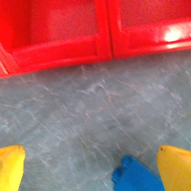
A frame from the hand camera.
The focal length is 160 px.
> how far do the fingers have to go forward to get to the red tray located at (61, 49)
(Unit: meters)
0.098m.
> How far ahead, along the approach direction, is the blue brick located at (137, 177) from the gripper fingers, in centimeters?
2.0cm.
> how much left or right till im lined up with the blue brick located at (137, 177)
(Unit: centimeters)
4.0cm right.
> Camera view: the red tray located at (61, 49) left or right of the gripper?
Left.
